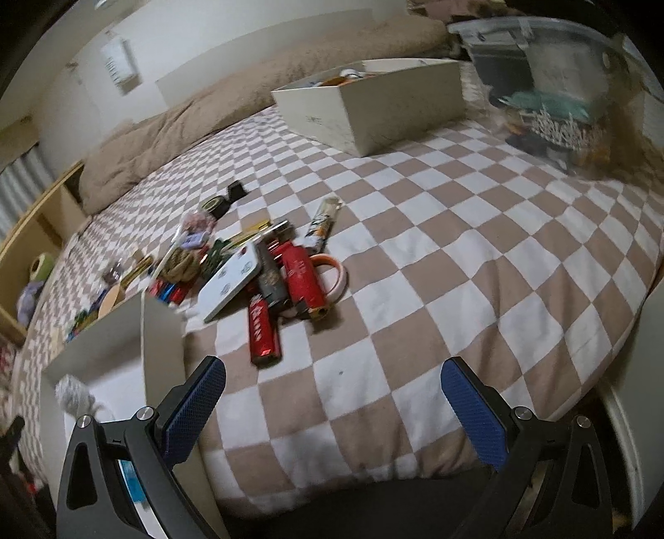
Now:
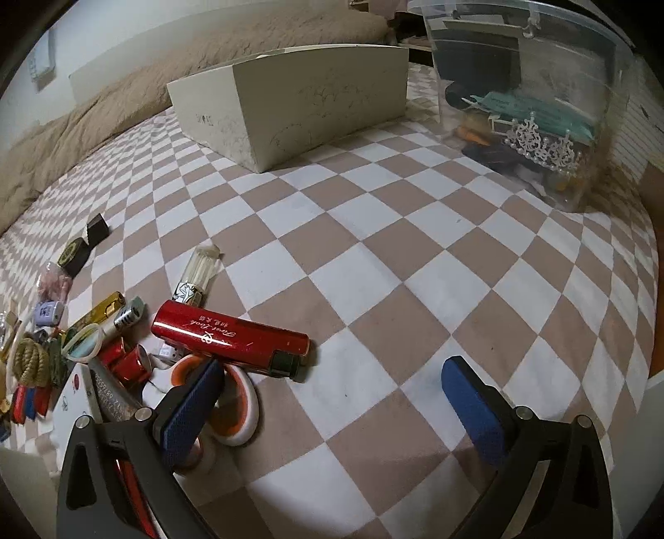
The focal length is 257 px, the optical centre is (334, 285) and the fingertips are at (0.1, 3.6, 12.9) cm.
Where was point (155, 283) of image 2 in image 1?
[297, 214]
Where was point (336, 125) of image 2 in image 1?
[412, 124]
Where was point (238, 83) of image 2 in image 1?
[343, 96]
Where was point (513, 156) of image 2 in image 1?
[539, 141]
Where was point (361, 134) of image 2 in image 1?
[430, 131]
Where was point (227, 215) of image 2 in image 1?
[343, 180]
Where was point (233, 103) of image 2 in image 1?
[340, 110]
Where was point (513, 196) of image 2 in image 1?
[533, 167]
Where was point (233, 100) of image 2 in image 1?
[339, 108]
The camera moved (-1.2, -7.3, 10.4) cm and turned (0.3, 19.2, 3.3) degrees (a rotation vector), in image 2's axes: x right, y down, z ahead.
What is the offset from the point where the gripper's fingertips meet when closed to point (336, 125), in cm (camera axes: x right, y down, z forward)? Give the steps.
Same point in image 1: (412, 124)
Lens distortion: too large to triangulate
Estimated depth ≈ 25.3 cm
Right of the camera ≈ 0.2 cm
Down from the camera ≈ -18.4 cm
From the fingertips = (right, down, depth) - fingertips = (0.2, -18.4, 25.3) - (0.1, 3.6, 12.9) = (0.1, -22.0, 12.4) cm
Between the fingers? no
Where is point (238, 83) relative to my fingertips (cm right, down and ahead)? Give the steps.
Same point in image 1: (343, 96)
Lens distortion: too large to triangulate
Estimated depth ≈ 15.1 cm
Right of the camera ≈ -8.0 cm
Down from the camera ≈ -16.7 cm
From the fingertips = (right, down, depth) - fingertips = (-8.0, -16.7, 15.1) - (0.1, 3.6, 12.9) = (-8.1, -20.3, 2.2) cm
Between the fingers? no
